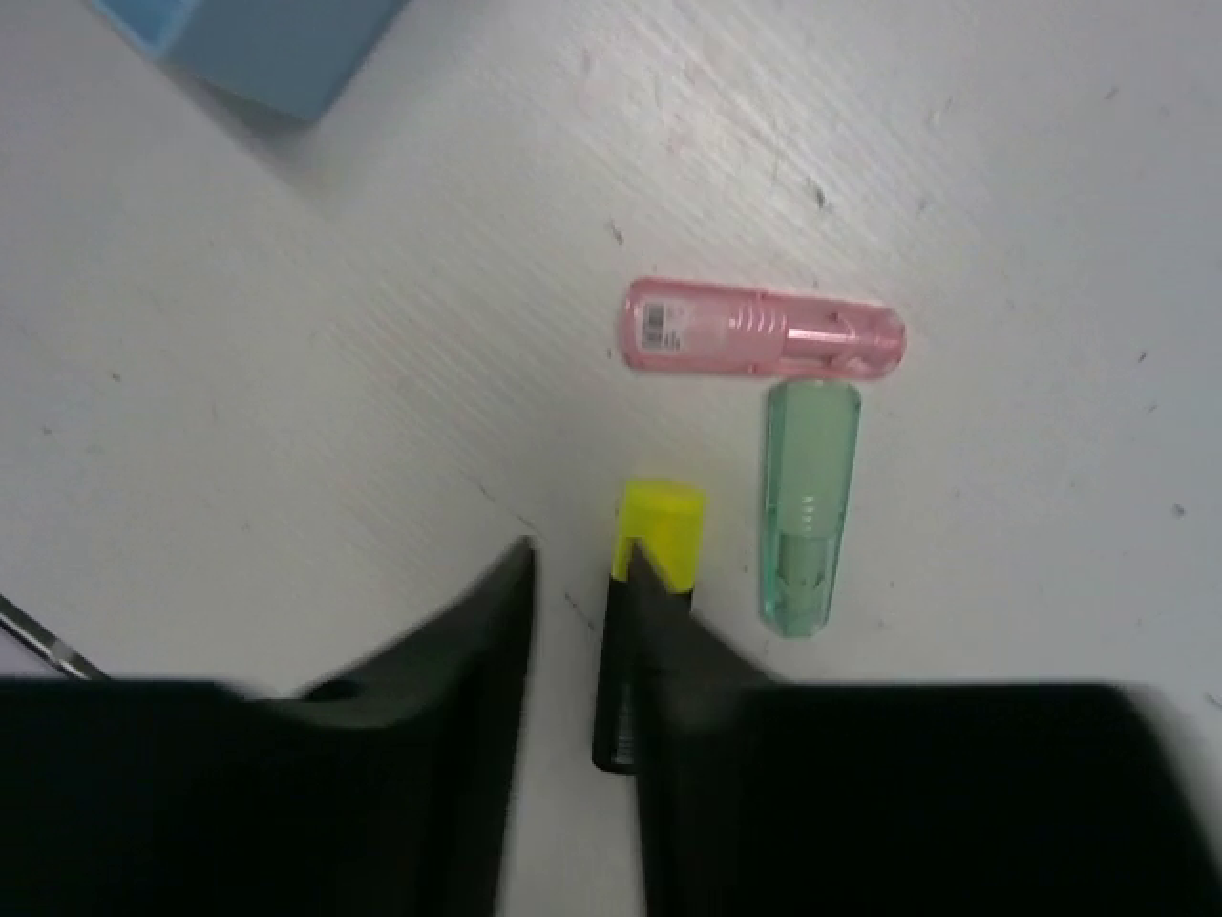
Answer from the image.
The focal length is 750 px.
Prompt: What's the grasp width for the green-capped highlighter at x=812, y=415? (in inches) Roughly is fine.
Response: 1 inch

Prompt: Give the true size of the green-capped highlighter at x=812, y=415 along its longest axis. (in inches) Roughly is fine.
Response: 3 inches

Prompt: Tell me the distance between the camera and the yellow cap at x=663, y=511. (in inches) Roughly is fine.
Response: 9 inches

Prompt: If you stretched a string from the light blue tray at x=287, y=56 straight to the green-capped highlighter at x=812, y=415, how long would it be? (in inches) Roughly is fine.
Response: 7 inches

